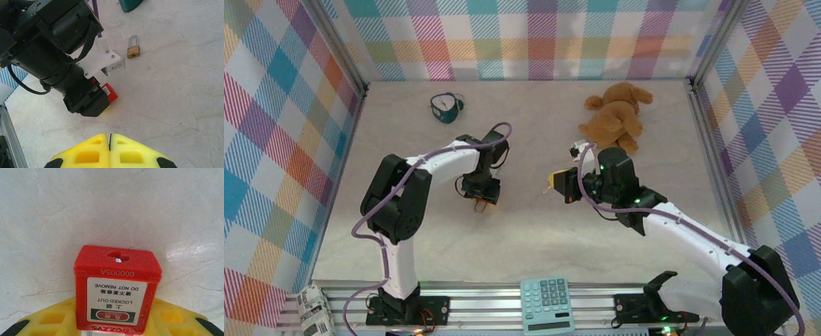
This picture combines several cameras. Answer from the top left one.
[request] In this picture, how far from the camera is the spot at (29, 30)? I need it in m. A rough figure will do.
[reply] 0.17m
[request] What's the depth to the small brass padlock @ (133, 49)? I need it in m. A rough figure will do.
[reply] 0.36m
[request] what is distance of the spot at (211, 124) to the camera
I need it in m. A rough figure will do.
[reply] 0.22m
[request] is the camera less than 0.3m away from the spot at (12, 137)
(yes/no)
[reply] no
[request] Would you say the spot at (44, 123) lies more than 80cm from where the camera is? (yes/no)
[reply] no
